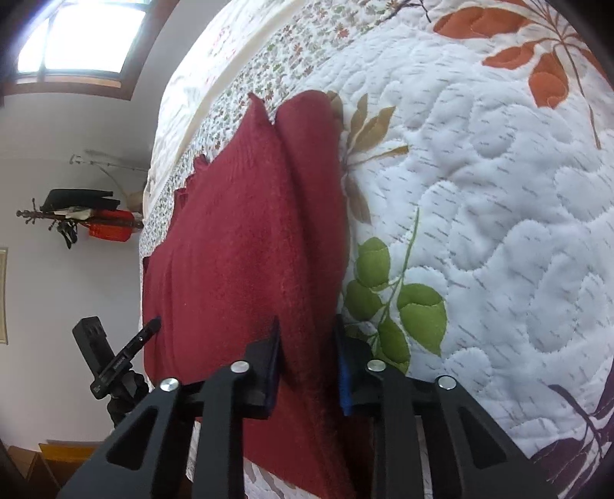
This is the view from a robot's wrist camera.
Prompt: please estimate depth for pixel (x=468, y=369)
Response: Roughly 64 mm

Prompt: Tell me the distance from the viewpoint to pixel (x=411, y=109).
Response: Roughly 88 mm

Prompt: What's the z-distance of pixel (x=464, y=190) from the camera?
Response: Roughly 71 mm

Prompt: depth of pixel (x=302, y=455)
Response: Roughly 105 mm

